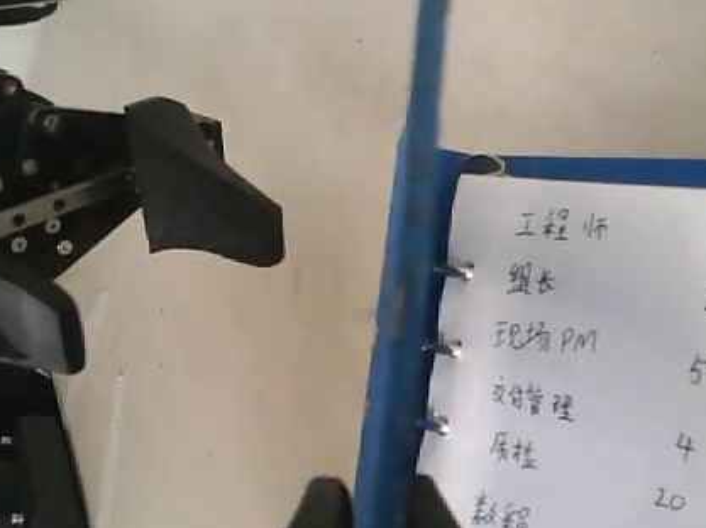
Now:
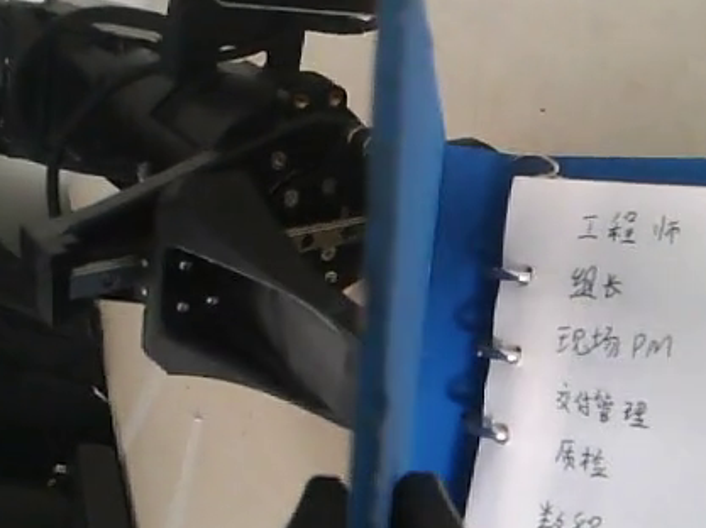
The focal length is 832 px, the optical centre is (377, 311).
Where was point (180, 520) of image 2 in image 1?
[115, 471]
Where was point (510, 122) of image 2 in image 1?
[336, 58]
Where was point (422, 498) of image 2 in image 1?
on the gripper
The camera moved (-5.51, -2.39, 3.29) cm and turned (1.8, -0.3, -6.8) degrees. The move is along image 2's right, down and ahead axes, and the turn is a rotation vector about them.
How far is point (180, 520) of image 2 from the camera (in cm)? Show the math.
In image 1: (115, 471)
Lens distortion: small
Corrected for the turn = (115, 471) rotated by (-1.8, 0.3, 6.8) degrees = (100, 466)
Shift in x = 100 - 180 = -80 px
Pixels from centre = 100 - 377 = -277 px
Depth = (focal length * move right - pixels from centre * move ahead) / shift = (832 * (-5.51) - (-277) * 3.29) / (-80) = (-4584.32 - (-911.33)) / (-80) = -3672.99 / (-80) = 45.9 cm
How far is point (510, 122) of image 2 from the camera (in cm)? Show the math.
In image 1: (336, 58)
Lens distortion: small
Corrected for the turn = (336, 58) rotated by (-1.8, 0.3, 6.8) degrees = (369, 83)
Shift in x = 369 - 510 = -141 px
Pixels from centre = 369 - 377 = -8 px
Depth = (focal length * move right - pixels from centre * move ahead) / shift = (832 * (-5.51) - (-8) * 3.29) / (-141) = (-4584.32 - (-26.32)) / (-141) = -4558 / (-141) = 32.3 cm
